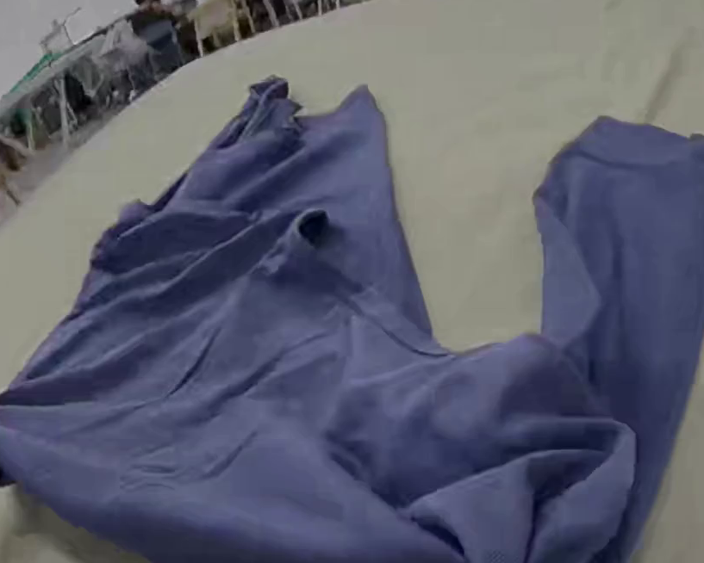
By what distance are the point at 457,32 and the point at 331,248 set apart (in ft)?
1.557

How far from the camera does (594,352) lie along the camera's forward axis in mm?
163

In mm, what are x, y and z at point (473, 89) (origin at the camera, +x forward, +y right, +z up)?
(408, 96, 172)

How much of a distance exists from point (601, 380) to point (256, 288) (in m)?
0.152

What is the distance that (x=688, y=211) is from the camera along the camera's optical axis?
0.200 meters

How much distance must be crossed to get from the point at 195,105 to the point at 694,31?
75.1 centimetres

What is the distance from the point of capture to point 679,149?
0.797 feet

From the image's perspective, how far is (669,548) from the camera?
10.3 cm

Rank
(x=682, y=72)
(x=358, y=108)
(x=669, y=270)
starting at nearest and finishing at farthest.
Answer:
(x=669, y=270), (x=682, y=72), (x=358, y=108)

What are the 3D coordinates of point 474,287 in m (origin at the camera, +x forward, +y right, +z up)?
(0.216, 0.054, -0.002)

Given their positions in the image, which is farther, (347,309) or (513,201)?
(513,201)

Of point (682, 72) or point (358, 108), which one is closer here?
point (682, 72)

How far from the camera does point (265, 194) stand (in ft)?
1.214

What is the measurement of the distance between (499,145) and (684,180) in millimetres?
125

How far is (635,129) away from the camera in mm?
271

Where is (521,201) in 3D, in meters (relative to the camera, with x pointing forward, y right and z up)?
(0.253, 0.088, 0.045)

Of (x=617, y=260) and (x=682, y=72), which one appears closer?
(x=617, y=260)

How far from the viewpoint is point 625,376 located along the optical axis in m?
0.152

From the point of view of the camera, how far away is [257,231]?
12.59 inches

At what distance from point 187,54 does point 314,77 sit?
6028 millimetres

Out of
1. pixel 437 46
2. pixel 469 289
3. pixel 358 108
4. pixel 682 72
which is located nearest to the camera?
pixel 469 289

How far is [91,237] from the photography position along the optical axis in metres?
0.522

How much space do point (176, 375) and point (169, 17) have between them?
20.822 feet
